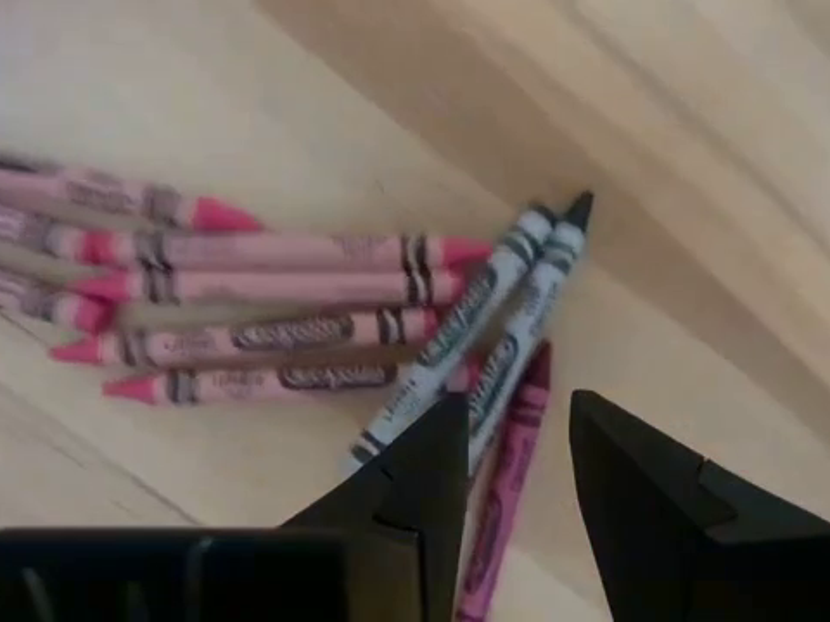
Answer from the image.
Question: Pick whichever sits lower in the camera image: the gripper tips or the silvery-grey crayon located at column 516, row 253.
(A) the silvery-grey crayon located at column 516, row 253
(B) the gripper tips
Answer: B

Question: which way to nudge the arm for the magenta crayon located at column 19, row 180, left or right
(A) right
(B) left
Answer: B

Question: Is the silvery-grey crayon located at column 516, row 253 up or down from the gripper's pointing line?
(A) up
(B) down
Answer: A

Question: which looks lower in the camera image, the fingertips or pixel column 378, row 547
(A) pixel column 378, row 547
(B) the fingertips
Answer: A

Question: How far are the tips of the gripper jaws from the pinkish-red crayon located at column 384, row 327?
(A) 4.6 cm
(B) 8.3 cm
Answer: A

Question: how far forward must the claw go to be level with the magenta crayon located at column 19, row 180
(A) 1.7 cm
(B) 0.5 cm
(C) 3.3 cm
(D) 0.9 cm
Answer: C

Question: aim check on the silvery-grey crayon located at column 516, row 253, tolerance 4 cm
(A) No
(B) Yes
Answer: B

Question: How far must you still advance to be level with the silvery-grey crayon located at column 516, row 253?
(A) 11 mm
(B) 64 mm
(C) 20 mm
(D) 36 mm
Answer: D

